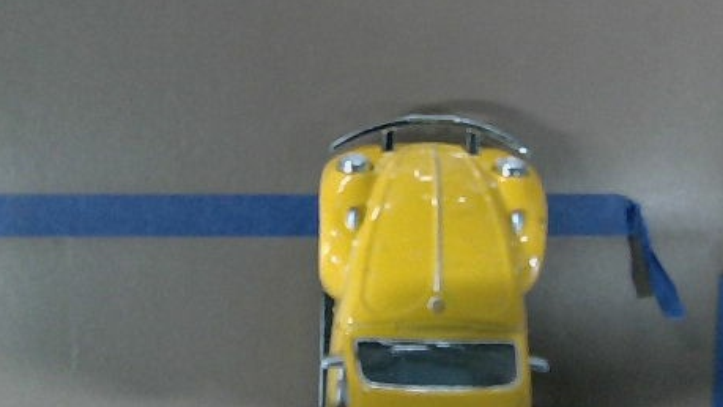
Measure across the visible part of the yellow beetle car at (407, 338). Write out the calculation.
True size ~ 4.0 cm
Endpoints: (325, 338), (526, 338)
Apparent size = 526 - 325 = 201 px
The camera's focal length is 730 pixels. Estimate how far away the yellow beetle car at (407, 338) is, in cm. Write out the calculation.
Distance from the camera = focal length * true size / apparent size = 730 * 4.0 / 201 = 14.5 cm
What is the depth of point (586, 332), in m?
0.178
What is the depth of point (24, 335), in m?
0.175
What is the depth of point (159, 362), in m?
0.177
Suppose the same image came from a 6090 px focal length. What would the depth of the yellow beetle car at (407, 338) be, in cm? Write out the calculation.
Distance from the camera = focal length * true size / apparent size = 6090 * 4.0 / 201 = 121.2 cm
